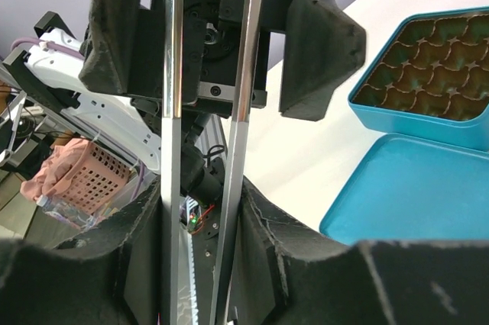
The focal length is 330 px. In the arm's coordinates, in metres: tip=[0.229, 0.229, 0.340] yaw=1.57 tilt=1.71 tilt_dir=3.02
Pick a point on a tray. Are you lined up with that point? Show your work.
Tray: pixel (449, 69)
Where the gripper would land, going straight down: below the picture
Gap right in the picture ≈ 0.182 m
Gap up in the picture ≈ 0.287 m
Picture right, in the arm's axes = (cos(yaw), sin(yaw)) = (cos(1.57), sin(1.57)) = (0.001, 1.000)
Picture up, in the arm's axes = (-sin(yaw), cos(yaw)) = (-1.000, 0.001)
Move = gap right × picture right + gap up × picture up = 0.182 × (0.001, 1.000) + 0.287 × (-1.000, 0.001) = (-0.287, 0.182) m
Goal = tip + move = (0.229, 0.229) + (-0.287, 0.182) = (-0.058, 0.411) m
Length of the move = √((-0.287)² + 0.182²) = 0.340 m
Lined up (within 0.02 m)? 0.340 ≥ 0.02, so no
